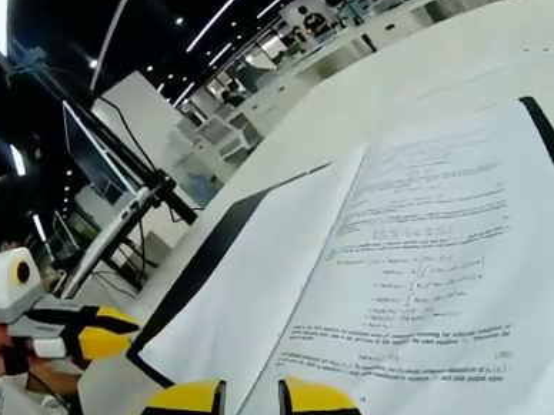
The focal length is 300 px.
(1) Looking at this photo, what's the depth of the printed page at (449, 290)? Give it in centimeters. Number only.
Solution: 13.3
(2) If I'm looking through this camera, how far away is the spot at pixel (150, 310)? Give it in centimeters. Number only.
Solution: 41.4
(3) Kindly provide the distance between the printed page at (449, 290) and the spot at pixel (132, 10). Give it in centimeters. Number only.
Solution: 447.9
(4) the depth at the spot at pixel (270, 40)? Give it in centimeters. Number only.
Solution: 492.7
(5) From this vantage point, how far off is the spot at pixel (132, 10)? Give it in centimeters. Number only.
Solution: 307.8
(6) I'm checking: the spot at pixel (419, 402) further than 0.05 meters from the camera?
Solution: Yes
